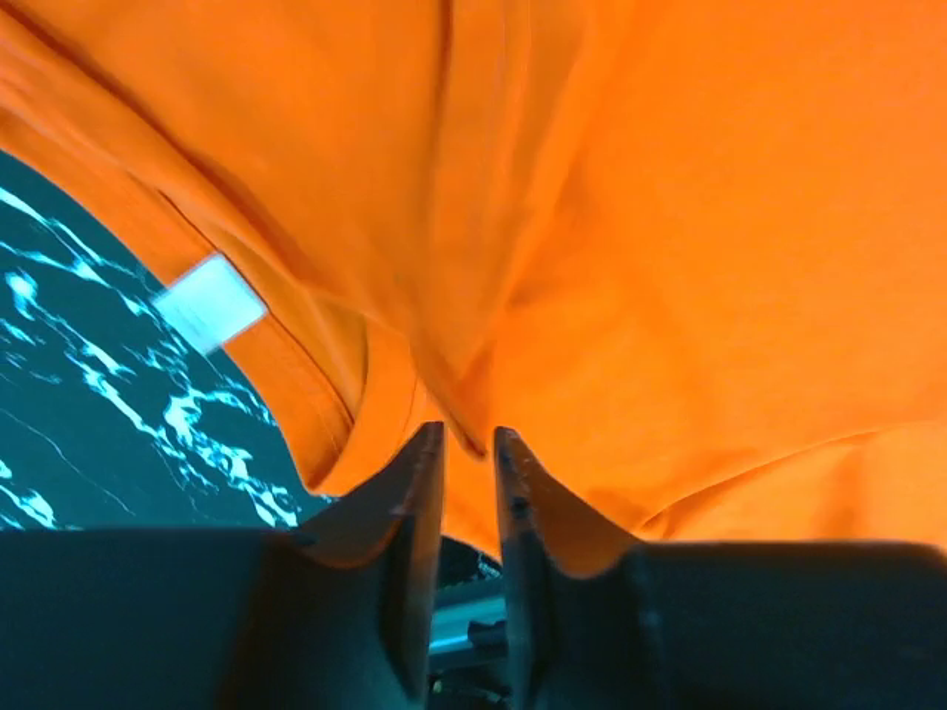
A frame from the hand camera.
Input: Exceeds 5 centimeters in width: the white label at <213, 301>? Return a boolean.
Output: False
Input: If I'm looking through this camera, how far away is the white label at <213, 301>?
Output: 20.5 centimeters.
